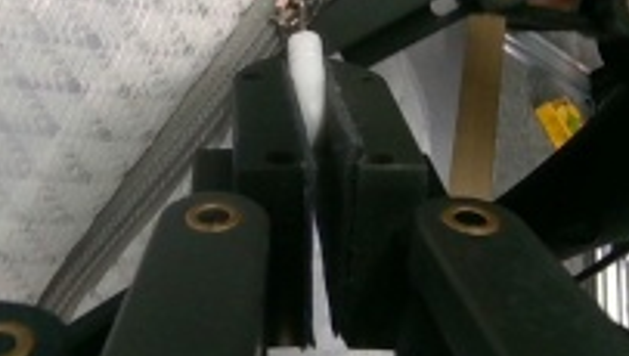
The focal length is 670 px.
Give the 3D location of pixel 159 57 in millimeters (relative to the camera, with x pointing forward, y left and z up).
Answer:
(121, 29, 22)

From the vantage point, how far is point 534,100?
1.320m

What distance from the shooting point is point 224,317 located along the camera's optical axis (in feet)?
0.201

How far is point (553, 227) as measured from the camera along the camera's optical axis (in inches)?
15.25

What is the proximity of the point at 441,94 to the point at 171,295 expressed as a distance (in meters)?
0.169

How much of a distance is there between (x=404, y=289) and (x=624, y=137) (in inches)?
10.78

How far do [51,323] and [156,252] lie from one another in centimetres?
1.2

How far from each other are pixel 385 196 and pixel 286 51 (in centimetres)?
4.2

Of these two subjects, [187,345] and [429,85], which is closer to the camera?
[187,345]

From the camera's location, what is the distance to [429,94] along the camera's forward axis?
0.708ft

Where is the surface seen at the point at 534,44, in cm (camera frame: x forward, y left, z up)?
(137.5, -43.8, 26.9)

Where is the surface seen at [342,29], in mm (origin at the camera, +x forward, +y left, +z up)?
(129, -5, 29)

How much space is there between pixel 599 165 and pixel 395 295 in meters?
0.289

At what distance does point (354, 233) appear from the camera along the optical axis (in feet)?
0.272

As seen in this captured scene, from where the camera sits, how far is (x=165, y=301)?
0.062 m

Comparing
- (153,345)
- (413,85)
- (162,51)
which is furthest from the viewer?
(413,85)

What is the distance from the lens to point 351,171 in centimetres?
8.2

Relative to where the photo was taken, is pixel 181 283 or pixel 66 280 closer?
pixel 181 283

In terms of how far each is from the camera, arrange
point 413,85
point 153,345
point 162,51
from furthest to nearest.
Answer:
point 413,85
point 162,51
point 153,345

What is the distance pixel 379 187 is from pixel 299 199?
0.035 feet

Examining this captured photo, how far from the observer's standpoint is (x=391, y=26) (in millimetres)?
130

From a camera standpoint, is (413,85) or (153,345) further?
(413,85)

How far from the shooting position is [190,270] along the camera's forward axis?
0.067 metres
